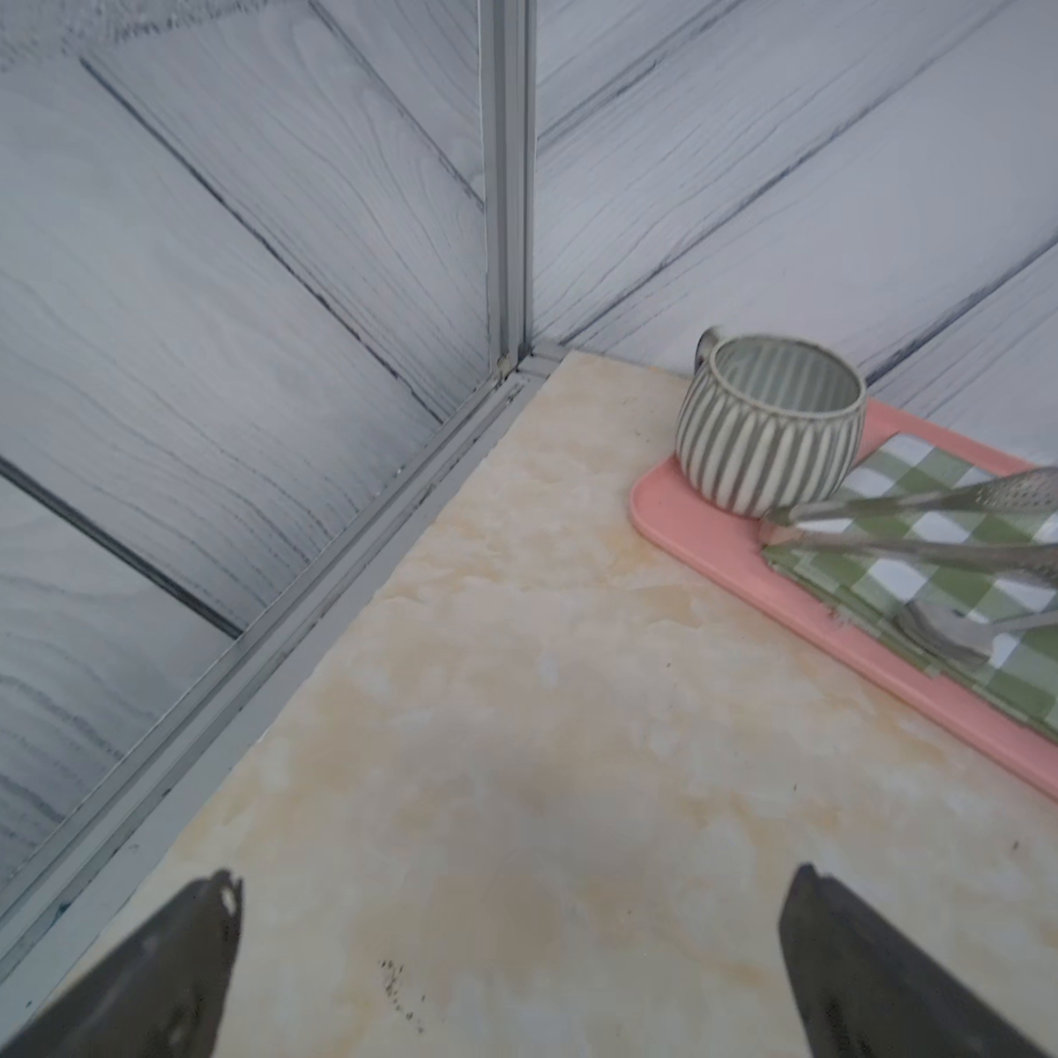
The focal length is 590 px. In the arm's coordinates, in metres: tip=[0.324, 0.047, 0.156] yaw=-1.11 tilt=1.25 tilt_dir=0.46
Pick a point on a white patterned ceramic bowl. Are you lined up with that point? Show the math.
White patterned ceramic bowl: pixel (771, 413)
Where the gripper would land if lowered straight down: (492, 1047)
Error right in the picture ≈ 0.146 m
Error up in the picture ≈ 0.237 m
Picture right, in the arm's axes = (cos(yaw), sin(yaw)) = (cos(-1.11), sin(-1.11)) = (0.445, -0.896)
Picture up, in the arm's axes = (-sin(yaw), cos(yaw)) = (0.896, 0.445)
Move = error right × picture right + error up × picture up = 0.146 × (0.445, -0.896) + 0.237 × (0.896, 0.445) = (0.277, -0.025) m
Target = tip + move = (0.324, 0.047) + (0.277, -0.025) = (0.601, 0.022) m
Length of the move = √(0.277² + (-0.025)²) = 0.278 m
Lined up (within 0.02 m)? 0.278 ≥ 0.02, so no
